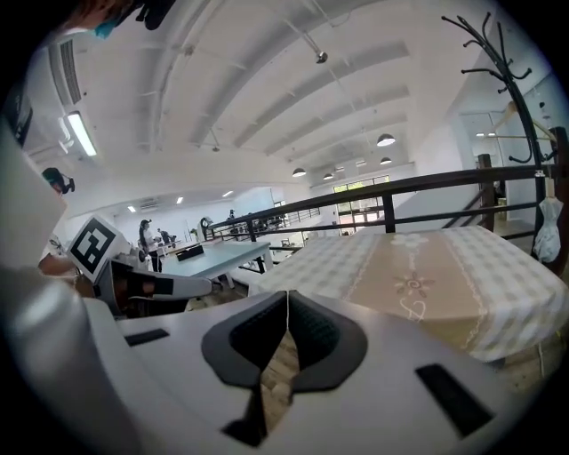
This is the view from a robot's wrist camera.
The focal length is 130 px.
### How far away from the viewer does point <371, 301> sit? Round it.
28 cm

### How far away from the viewer does point <351, 235> sit? Round it.
78 cm

### How far away from the viewer does point <365, 302> sit? Round it.
28 cm

### How far away from the viewer does point <394, 187> sit? Round it.
65 cm

### How far away from the viewer does point <379, 275> sit? Round it.
36 cm

### How far away from the viewer does point <347, 262> sit? Round it.
50 cm

